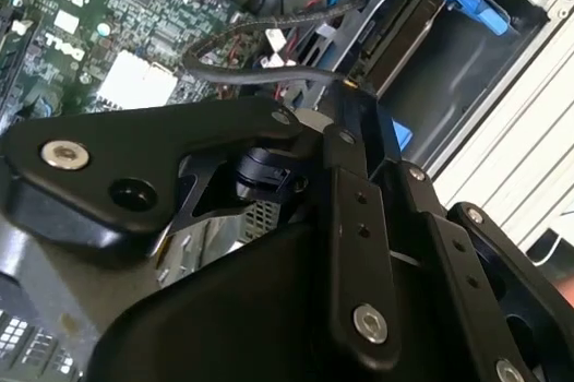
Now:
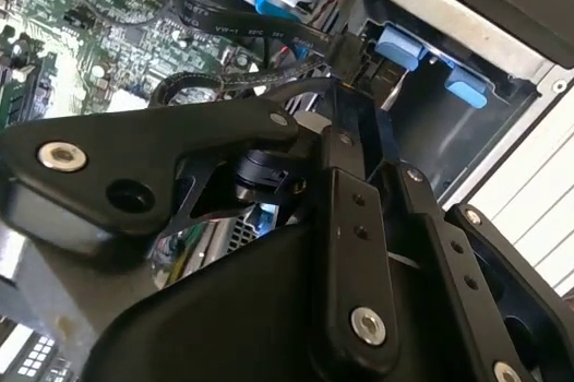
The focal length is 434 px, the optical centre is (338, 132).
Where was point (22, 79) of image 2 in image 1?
[21, 32]
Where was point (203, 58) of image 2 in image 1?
[211, 22]
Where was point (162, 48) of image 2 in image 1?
[170, 10]
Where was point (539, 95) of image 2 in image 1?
[548, 20]
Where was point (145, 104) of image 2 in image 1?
[150, 67]
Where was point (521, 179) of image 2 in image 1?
[483, 150]
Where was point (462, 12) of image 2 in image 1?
out of view
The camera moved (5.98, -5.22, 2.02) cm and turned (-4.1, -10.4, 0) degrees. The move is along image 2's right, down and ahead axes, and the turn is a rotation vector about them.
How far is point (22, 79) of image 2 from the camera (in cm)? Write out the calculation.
Same point in image 1: (21, 32)
Lens distortion: small
Corrected for the turn = (21, 32) rotated by (4.1, 10.4, 0) degrees = (124, 11)
Shift in x = 124 - 22 = 102 px
Pixels from centre = 124 - 338 = -214 px
Depth = (focal length * move right - pixels from centre * move ahead) / shift = (434 * 5.98 - (-214) * 2.02) / 102 = (2595.32 - (-432.28)) / 102 = 3027.6 / 102 = 29.7 cm
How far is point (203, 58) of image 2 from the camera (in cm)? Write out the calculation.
Same point in image 1: (211, 22)
Lens distortion: small
Corrected for the turn = (211, 22) rotated by (4.1, 10.4, 0) degrees = (291, -7)
Shift in x = 291 - 203 = 88 px
Pixels from centre = 291 - 338 = -47 px
Depth = (focal length * move right - pixels from centre * move ahead) / shift = (434 * 5.98 - (-47) * 2.02) / 88 = (2595.32 - (-94.94)) / 88 = 2690.26 / 88 = 30.6 cm
